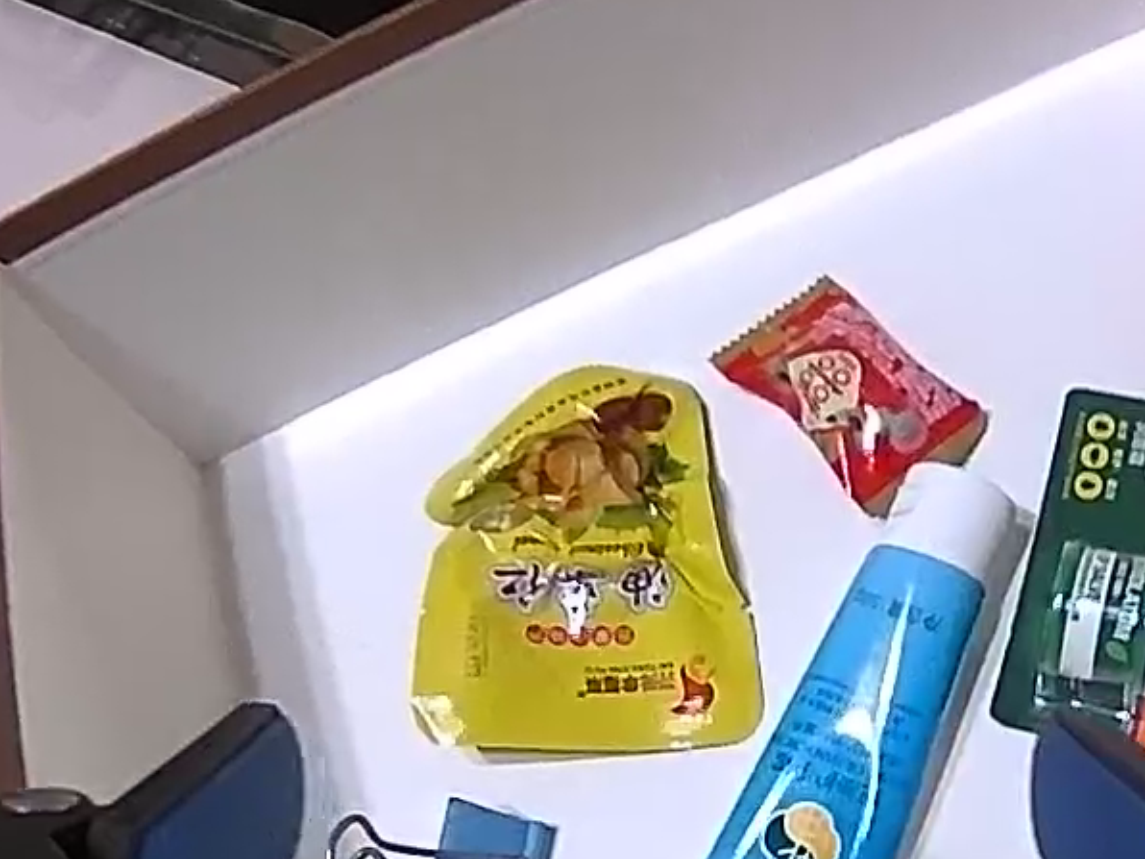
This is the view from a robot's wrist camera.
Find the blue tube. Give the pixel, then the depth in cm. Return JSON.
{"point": [830, 785], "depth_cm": 30.3}
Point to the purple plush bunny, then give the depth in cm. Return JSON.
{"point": null, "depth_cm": null}
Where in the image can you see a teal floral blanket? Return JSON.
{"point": null}
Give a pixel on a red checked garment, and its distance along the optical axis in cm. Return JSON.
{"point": null, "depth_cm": null}
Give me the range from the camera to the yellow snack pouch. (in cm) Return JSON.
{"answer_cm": 35.1}
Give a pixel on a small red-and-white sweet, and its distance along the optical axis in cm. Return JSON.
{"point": [850, 391], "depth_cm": 35.4}
